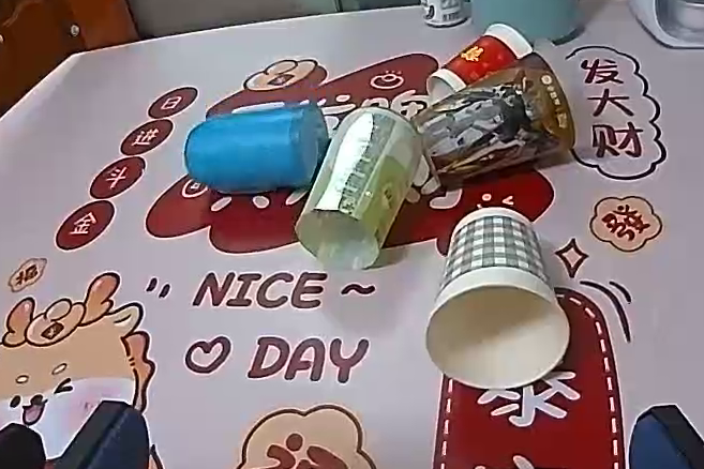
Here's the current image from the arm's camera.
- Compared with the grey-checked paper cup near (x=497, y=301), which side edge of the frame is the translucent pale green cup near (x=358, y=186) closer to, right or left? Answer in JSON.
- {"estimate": "left"}
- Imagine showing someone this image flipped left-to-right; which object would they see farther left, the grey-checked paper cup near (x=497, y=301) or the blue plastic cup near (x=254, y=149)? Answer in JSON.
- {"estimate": "the grey-checked paper cup"}
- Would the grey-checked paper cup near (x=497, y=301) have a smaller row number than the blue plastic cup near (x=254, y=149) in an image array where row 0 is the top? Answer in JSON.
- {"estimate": "no"}
